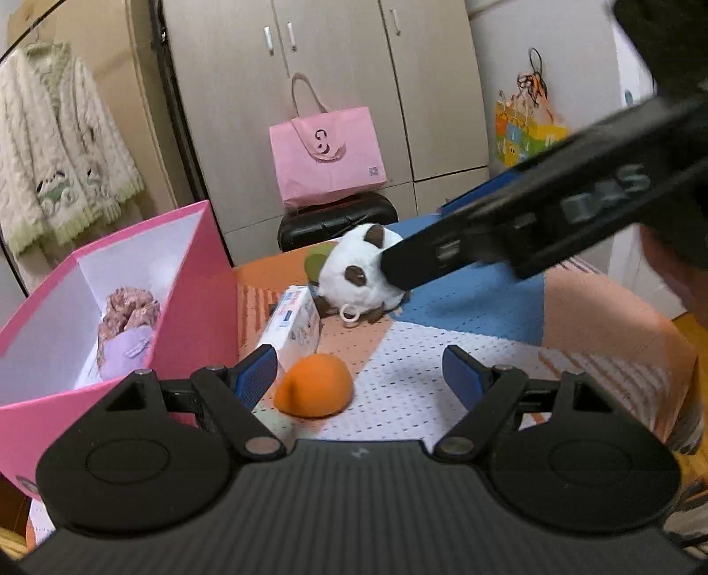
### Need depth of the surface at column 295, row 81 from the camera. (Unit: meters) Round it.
0.90 m

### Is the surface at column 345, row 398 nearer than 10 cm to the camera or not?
nope

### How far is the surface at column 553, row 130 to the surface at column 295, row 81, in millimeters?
777 mm

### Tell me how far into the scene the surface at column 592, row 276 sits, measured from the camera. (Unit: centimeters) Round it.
27 cm

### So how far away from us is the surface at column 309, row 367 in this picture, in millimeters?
196 mm

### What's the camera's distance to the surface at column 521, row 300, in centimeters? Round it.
26 cm

